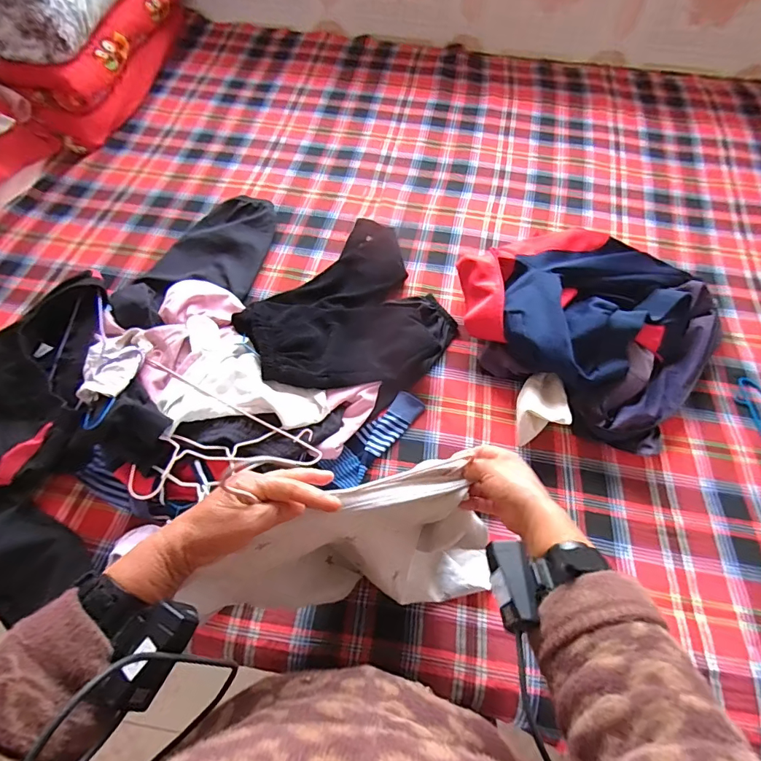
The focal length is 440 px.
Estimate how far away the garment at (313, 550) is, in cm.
55.5
